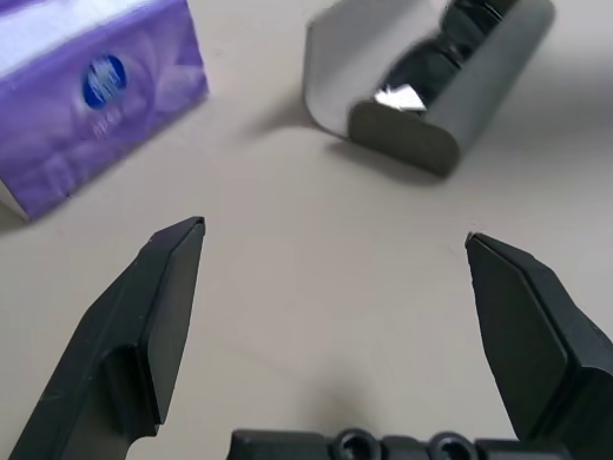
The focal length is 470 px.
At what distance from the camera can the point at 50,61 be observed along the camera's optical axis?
0.183m

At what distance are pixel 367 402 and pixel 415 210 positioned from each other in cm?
9.0

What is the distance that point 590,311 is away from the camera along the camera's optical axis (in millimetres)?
174

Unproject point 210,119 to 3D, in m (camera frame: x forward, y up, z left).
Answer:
(0.257, 0.062, 0.054)

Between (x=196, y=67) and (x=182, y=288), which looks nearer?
(x=182, y=288)

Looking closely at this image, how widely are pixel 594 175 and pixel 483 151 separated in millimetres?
51

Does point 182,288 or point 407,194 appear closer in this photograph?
point 182,288

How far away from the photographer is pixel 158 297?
0.090 meters

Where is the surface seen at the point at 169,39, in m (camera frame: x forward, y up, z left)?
(0.225, 0.095, 0.068)

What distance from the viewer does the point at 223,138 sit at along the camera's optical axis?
0.806ft

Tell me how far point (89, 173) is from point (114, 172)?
14 mm

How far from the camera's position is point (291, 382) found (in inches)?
6.30

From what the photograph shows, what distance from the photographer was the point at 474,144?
237 mm

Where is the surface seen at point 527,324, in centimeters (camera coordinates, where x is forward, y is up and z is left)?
(9.4, -1.9, -4.4)

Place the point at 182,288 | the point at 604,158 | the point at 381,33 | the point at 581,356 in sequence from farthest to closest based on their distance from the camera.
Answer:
the point at 381,33 > the point at 604,158 > the point at 182,288 > the point at 581,356

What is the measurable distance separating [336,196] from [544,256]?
0.091m

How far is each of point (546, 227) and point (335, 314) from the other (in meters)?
0.101

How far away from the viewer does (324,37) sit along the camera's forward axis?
8.81 inches

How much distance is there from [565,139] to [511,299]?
6.81 inches

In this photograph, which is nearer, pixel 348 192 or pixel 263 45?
pixel 348 192

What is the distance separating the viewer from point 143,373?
0.271ft

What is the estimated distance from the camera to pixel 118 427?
83 millimetres

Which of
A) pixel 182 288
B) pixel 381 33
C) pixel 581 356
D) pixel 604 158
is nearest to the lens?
pixel 581 356
